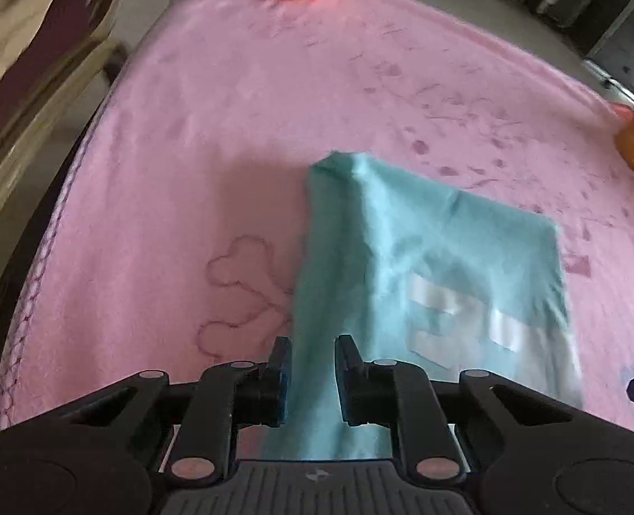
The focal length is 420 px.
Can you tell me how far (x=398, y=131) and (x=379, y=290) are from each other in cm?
15.3

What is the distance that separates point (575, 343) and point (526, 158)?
0.598 ft

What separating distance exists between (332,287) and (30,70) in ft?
0.704

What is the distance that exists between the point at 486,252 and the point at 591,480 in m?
0.219

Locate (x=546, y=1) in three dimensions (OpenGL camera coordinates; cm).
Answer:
(124.8, 138.0, -170.5)

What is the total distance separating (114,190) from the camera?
20.2 cm

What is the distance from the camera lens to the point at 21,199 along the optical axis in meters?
0.190

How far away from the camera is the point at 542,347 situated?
236 millimetres

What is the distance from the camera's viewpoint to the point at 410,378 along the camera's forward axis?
93 millimetres

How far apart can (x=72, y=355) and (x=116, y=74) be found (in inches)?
8.04

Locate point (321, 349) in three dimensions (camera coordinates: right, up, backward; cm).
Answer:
(0.2, -4.0, -18.0)

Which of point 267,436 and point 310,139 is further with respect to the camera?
point 310,139

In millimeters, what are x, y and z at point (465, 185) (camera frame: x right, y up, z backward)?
(110, 53, -294)

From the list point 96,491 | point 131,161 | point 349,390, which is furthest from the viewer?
point 131,161

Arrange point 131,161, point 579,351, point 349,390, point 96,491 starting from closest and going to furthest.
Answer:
point 96,491, point 349,390, point 131,161, point 579,351

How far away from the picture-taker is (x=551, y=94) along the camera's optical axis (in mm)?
445

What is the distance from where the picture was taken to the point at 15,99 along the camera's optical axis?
0.583 ft

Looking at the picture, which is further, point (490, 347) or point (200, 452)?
point (490, 347)

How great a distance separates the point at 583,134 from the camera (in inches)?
16.74

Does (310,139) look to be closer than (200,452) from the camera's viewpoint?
No

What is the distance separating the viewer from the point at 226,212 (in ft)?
0.717

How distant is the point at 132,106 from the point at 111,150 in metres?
0.039

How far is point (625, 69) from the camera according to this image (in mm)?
1743
